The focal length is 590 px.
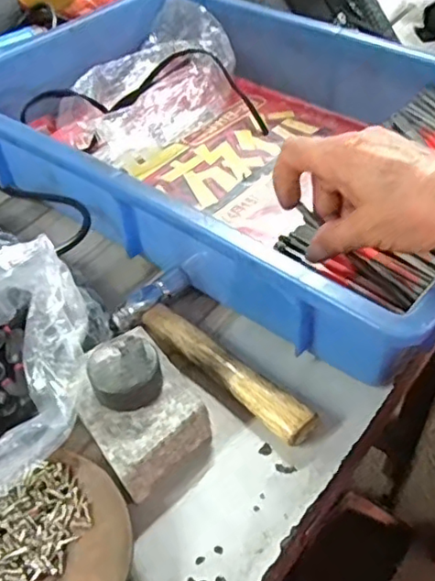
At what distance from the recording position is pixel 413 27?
0.719 m

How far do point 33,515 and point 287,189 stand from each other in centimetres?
23.5

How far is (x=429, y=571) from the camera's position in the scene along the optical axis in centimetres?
88.1

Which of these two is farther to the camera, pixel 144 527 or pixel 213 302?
pixel 213 302

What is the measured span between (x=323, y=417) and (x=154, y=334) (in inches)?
4.75

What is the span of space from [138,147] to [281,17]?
17.7 centimetres

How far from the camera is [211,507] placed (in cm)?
30.6

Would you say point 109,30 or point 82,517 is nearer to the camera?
point 82,517

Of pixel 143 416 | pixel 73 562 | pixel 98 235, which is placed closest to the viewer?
pixel 73 562

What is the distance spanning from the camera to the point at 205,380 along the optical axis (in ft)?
1.181

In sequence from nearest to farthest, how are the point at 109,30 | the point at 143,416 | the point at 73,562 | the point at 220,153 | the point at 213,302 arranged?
the point at 73,562, the point at 143,416, the point at 213,302, the point at 220,153, the point at 109,30

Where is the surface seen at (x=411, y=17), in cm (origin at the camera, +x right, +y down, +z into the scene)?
(23.7, -33.0, 73.0)

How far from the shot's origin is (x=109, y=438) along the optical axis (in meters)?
0.308

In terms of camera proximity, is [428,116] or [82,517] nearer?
[82,517]

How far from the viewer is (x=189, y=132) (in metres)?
0.558

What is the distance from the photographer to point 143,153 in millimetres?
531

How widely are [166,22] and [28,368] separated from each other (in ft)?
1.431

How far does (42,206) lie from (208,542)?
1.038 ft

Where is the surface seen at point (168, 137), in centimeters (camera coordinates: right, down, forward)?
(-4.4, -13.8, 54.6)

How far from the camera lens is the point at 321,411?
347 mm

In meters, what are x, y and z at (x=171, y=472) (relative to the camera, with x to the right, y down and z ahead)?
(-0.025, 0.101, 0.322)

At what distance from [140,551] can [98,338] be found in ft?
0.457

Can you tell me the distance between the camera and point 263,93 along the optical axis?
2.002ft
